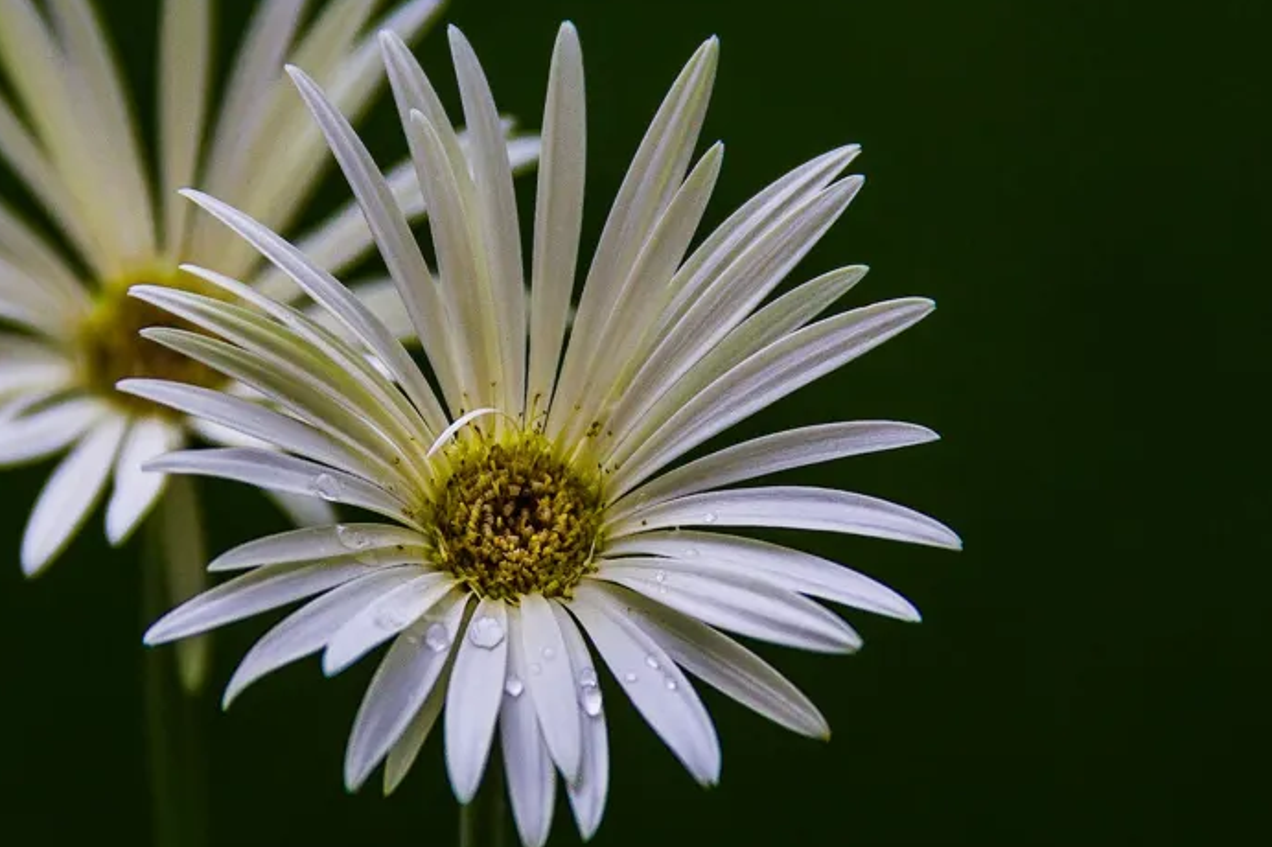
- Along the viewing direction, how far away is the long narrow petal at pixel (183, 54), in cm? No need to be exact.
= 25
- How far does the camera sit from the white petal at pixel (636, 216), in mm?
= 203
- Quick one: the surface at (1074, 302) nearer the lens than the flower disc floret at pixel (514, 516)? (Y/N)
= N.
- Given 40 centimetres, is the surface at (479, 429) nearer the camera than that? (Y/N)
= Y.
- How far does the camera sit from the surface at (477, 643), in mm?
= 189
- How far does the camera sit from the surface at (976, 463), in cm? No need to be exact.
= 32
